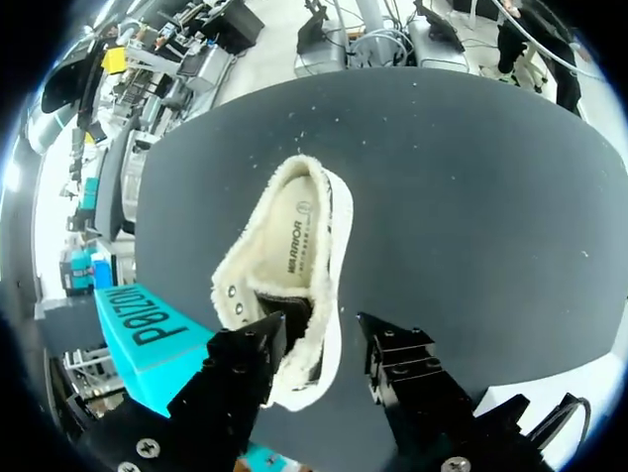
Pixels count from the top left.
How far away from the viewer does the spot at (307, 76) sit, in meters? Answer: approximately 0.229 meters
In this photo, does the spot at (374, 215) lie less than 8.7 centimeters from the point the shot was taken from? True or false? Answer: false
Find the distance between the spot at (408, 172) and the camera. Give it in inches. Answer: approximately 7.1 inches
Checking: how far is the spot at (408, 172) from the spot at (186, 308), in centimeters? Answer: approximately 40.5 centimeters
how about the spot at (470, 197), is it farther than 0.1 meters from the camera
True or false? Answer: true
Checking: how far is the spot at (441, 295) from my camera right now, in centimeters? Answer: approximately 16.6 centimeters
